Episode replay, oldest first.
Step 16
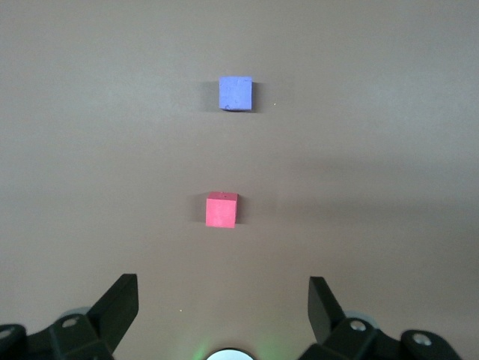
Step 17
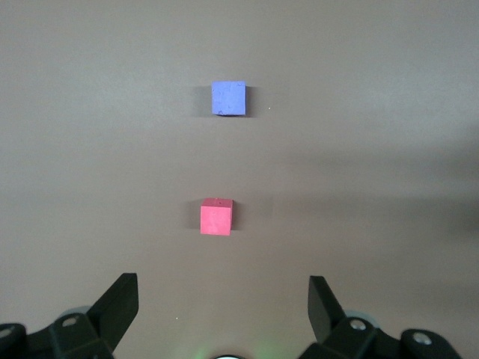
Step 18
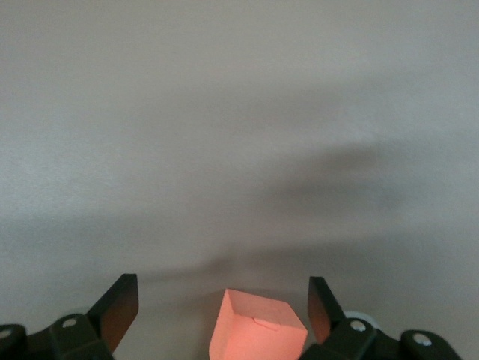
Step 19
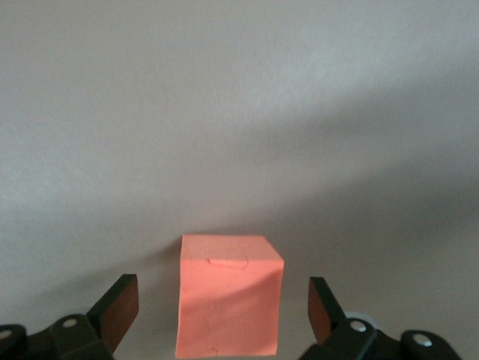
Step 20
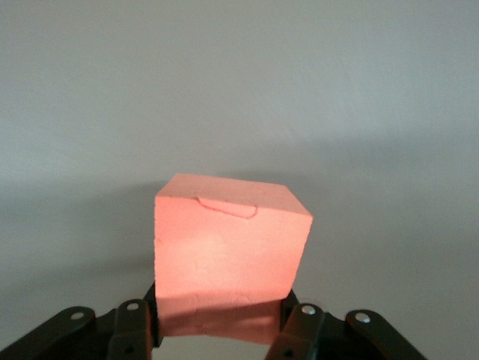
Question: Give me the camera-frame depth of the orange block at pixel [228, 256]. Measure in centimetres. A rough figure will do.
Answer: 12 cm

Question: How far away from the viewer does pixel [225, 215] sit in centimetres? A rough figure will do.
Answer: 11 cm

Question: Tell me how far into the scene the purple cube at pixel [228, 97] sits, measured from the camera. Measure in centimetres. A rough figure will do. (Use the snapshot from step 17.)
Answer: 53 cm

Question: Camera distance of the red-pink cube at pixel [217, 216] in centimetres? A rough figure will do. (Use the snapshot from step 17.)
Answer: 58 cm

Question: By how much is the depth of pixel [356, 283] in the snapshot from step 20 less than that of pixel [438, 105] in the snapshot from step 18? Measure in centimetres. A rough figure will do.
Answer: 5 cm

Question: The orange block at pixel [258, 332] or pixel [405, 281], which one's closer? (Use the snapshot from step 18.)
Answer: the orange block at pixel [258, 332]

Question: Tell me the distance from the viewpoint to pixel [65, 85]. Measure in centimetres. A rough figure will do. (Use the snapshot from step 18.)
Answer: 26 cm

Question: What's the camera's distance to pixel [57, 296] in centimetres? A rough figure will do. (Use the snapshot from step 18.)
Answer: 25 cm

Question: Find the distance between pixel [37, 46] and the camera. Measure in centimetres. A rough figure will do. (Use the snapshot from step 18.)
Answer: 26 cm

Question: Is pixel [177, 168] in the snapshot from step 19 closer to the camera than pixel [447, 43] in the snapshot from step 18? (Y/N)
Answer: Y

